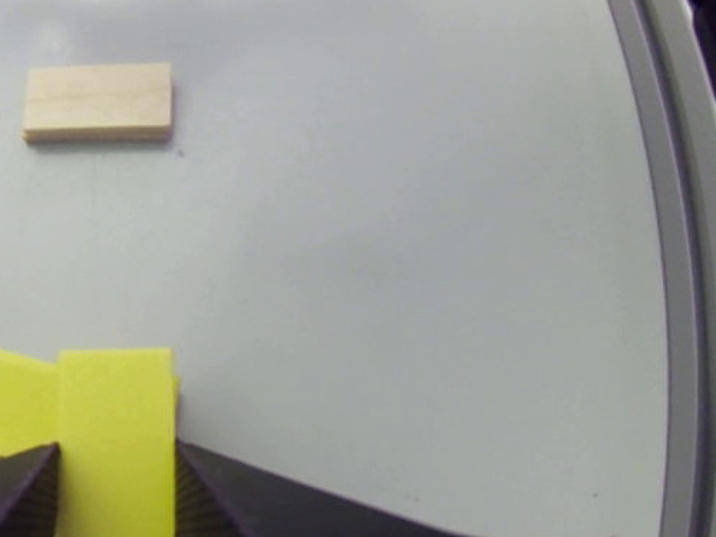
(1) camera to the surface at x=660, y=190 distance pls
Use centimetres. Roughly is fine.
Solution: Approx. 20 cm.
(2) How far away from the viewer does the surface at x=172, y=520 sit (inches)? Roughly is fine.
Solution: Approx. 5 in.
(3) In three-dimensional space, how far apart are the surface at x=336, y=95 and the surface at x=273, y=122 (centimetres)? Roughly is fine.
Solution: Approx. 2 cm.
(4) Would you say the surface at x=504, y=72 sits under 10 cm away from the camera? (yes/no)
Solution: No.
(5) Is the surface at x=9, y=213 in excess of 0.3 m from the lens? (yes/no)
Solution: No.
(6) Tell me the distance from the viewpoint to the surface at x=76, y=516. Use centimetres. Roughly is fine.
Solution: Approx. 12 cm.
